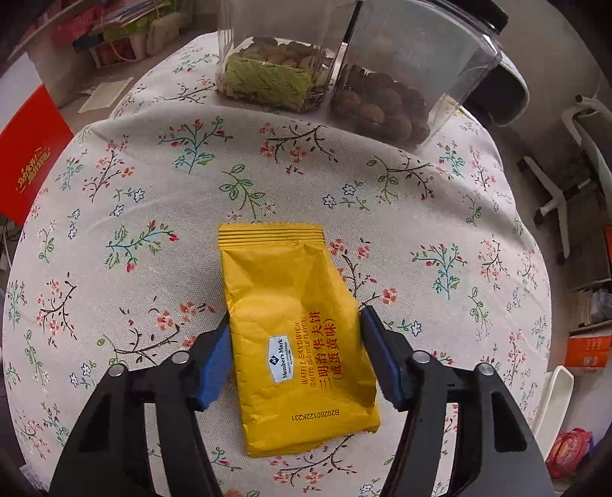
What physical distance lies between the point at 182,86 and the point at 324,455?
0.30 m

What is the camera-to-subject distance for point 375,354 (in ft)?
0.29

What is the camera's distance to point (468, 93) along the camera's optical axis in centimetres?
11.0

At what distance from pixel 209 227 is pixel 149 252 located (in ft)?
0.13

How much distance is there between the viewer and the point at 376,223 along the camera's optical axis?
0.15 meters

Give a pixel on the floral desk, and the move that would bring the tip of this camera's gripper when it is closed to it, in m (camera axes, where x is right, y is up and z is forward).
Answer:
(153,191), offset (-0.096, 0.075, -0.003)

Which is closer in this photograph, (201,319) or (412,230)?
(201,319)

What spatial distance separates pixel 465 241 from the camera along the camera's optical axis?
0.16 m

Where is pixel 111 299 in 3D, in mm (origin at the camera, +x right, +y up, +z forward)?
(-113, -28, 104)

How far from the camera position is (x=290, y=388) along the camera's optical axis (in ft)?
0.30

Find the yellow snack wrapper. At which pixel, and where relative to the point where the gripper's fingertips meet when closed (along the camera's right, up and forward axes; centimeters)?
(294, 336), offset (-0.3, -0.2, -3.0)

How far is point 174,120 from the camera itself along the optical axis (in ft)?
0.44

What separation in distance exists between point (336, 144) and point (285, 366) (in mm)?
137

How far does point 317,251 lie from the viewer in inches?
4.42

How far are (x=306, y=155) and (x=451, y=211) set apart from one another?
125mm

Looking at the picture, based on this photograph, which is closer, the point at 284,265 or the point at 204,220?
the point at 284,265

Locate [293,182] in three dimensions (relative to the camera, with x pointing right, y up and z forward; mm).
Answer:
(-5, 45, 146)

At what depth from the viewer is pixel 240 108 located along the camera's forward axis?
140mm

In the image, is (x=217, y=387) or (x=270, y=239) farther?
(x=270, y=239)
